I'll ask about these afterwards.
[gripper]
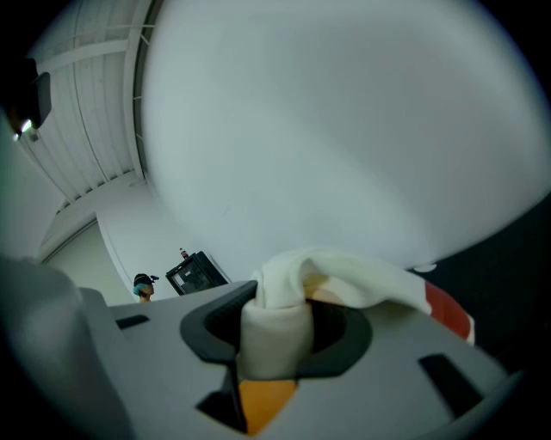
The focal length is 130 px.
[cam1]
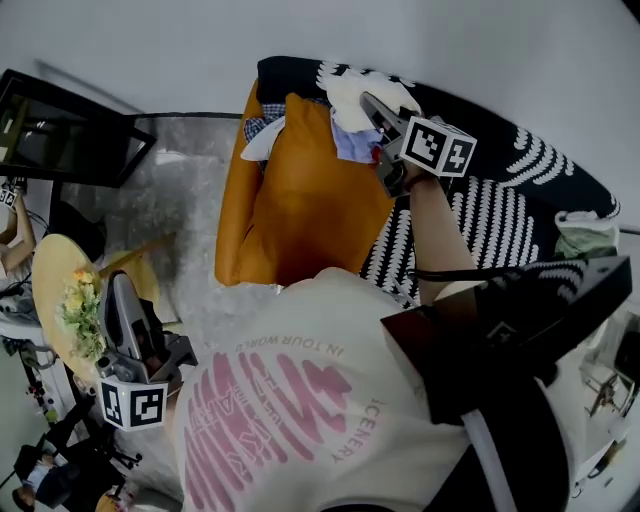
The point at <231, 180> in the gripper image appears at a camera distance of 312 mm.
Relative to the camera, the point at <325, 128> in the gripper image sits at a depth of 153 mm.
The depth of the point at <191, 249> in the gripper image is 1232 mm.
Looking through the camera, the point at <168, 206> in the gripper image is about 1149 mm away.
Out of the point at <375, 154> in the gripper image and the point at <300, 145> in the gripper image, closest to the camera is the point at <375, 154> in the gripper image.
